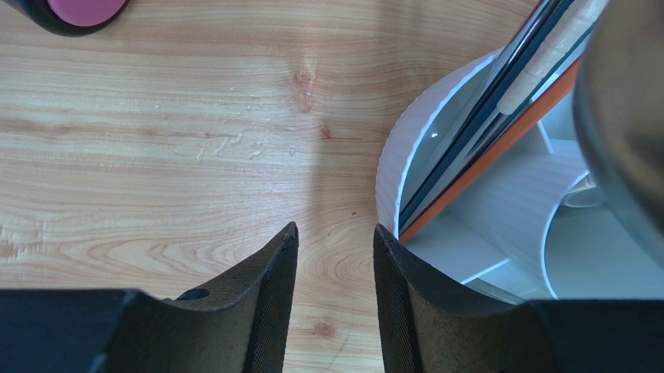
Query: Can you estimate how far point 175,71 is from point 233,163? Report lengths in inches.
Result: 2.7 in.
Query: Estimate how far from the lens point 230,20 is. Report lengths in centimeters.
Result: 20.5 cm.
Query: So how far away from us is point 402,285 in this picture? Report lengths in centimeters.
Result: 8.4 cm.
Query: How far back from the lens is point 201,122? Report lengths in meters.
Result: 0.217 m.
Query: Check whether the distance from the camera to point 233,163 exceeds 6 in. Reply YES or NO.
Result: YES.
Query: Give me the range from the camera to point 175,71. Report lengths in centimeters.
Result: 21.1 cm.
